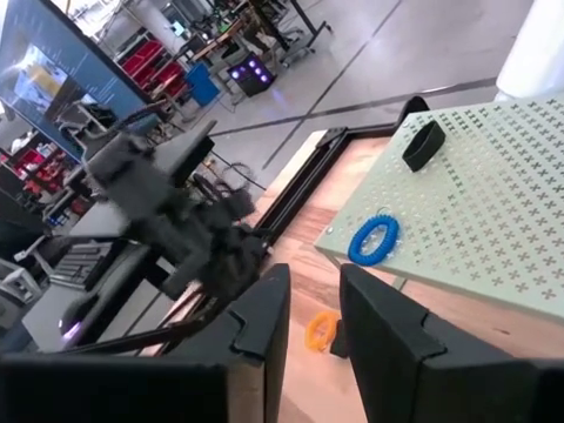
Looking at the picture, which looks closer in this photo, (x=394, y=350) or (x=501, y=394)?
(x=501, y=394)

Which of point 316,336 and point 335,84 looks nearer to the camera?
point 316,336

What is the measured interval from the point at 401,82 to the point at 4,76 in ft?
8.208

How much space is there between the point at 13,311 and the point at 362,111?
3.164 m

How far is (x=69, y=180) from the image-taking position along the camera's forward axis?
10.304 feet

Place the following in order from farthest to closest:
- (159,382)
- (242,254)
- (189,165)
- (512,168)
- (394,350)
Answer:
(189,165)
(242,254)
(512,168)
(394,350)
(159,382)

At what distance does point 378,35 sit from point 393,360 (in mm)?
4278

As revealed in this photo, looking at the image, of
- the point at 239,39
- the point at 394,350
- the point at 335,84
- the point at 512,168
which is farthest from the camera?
the point at 239,39

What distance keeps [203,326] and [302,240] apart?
0.237 meters

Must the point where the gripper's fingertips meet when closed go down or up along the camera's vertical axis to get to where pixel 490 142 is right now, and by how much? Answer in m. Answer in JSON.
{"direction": "up", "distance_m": 0.084}

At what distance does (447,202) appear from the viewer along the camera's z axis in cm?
34.3

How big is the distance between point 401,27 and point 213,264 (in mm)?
3814

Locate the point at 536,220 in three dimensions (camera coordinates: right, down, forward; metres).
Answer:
(0.185, 0.006, 0.277)

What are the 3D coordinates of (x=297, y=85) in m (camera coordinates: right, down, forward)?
(0.180, -1.446, 4.380)

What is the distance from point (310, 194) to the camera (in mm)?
792

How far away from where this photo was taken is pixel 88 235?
1.209 meters

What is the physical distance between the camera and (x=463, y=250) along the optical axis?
0.297 metres

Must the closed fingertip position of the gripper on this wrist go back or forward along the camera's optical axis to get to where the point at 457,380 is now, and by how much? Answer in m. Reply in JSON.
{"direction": "back", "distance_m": 0.062}

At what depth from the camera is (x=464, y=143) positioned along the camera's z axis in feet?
1.253

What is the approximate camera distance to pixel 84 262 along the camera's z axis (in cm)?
116.3

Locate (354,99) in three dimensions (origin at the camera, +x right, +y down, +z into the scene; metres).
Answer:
(0.599, -0.932, 3.180)

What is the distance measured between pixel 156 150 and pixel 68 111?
0.900 meters

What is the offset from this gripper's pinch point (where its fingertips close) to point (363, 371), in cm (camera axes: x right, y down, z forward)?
(0.9, 1.7, -2.4)

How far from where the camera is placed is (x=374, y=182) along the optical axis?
43.7 centimetres

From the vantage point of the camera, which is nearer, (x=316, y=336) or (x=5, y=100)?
(x=316, y=336)

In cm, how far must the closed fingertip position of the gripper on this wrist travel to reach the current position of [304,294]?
50.1

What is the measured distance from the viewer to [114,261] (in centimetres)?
106.6
